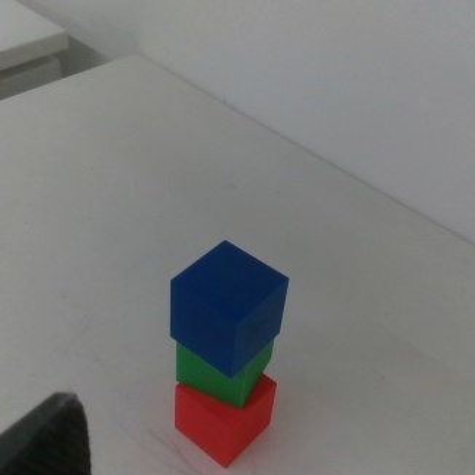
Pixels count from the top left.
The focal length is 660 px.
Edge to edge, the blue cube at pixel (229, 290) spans 7 cm.
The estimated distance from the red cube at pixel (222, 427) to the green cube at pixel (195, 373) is 4 cm.
